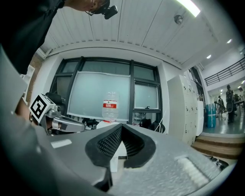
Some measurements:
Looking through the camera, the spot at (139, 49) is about 136 centimeters away.
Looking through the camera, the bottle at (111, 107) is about 72 centimeters away.
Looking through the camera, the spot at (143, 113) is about 158 centimeters away.
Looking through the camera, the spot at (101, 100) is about 135 centimeters away.
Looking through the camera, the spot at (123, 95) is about 144 centimeters away.
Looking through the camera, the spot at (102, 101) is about 135 centimeters away.
